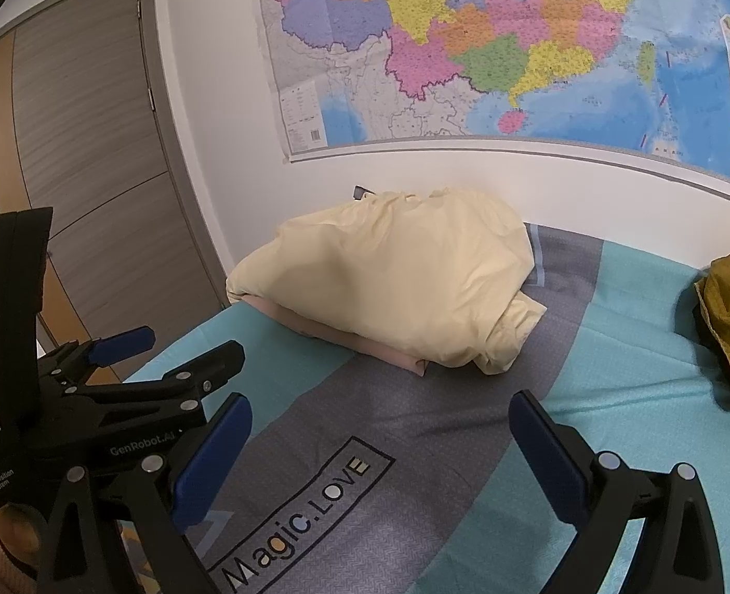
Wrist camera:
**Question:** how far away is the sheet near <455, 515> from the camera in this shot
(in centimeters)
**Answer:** Around 15.9 cm.

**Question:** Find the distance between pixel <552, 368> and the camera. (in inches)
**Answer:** It's about 9.2 in away.

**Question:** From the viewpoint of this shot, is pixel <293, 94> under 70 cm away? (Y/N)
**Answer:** Y

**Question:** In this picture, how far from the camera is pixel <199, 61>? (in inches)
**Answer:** I'd estimate 25.1 in.

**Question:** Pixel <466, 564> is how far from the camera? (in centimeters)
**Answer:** I'd say 13.1 cm.

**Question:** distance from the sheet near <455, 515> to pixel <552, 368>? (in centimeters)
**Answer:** I'd say 14.7 cm.

